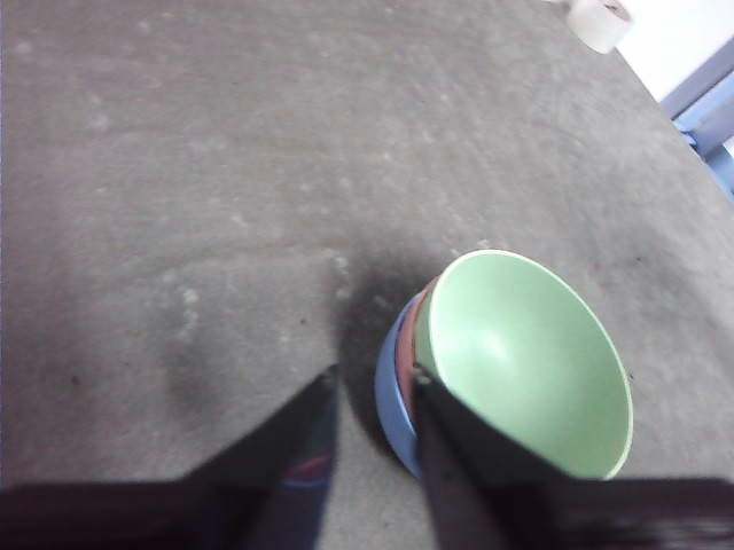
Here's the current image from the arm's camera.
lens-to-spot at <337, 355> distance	37.9 cm
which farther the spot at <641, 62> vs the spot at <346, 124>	the spot at <641, 62>
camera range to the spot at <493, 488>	7.3 cm
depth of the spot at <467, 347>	38.7 cm
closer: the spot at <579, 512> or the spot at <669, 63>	the spot at <579, 512>
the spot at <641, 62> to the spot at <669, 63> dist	4.8 cm
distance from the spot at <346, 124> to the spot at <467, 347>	26.5 cm
